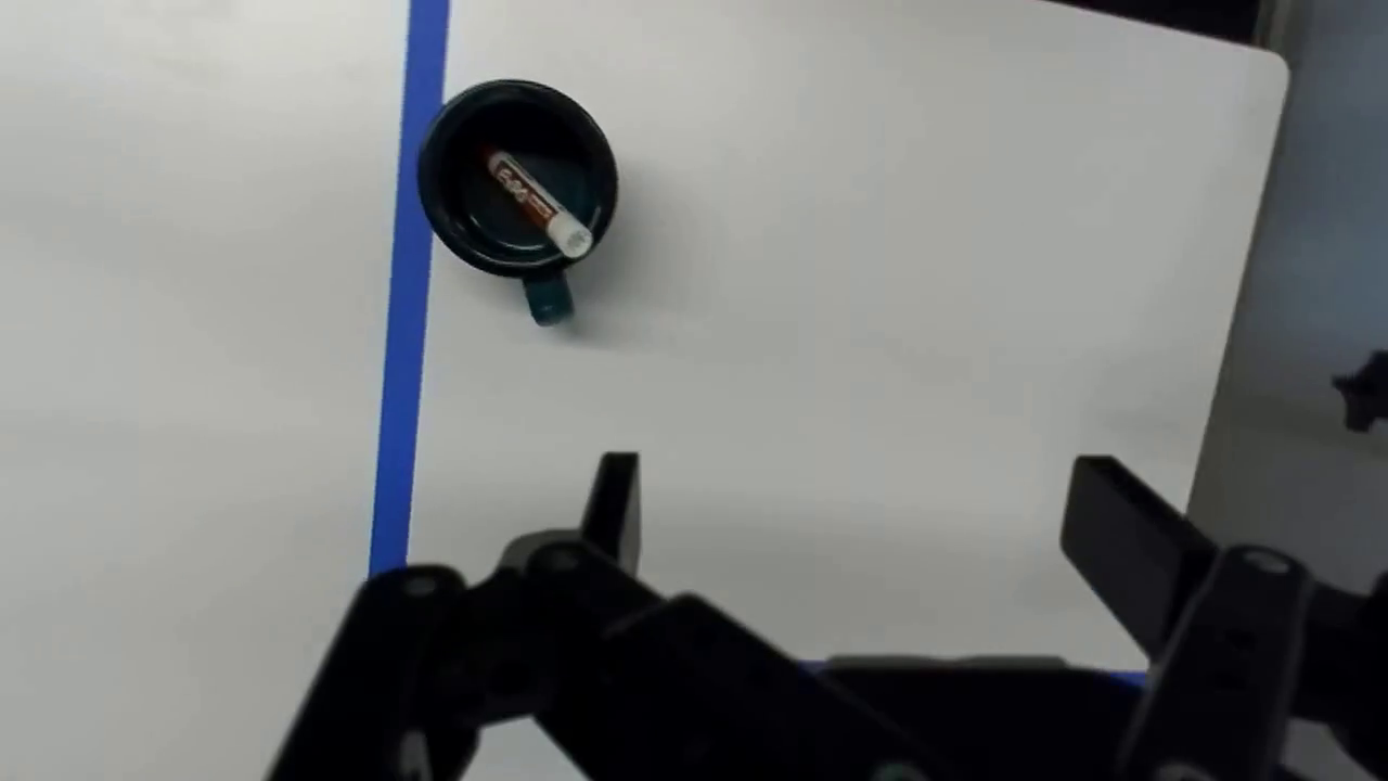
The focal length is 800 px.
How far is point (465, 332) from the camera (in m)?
0.528
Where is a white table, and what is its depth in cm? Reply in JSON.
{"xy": [869, 271], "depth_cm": 56.6}
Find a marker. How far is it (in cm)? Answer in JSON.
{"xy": [537, 202], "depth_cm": 43.5}
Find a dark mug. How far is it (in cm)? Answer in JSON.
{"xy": [575, 135], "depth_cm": 43.4}
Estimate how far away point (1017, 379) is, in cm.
60.4
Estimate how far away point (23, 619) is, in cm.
51.4
